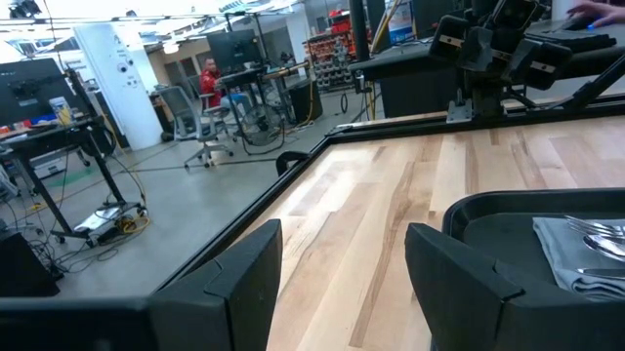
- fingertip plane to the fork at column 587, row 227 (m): 0.181
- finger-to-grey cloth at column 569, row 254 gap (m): 0.296
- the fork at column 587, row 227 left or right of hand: right
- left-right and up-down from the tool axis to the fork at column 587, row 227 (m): 0.261 to the right; 0.098 down
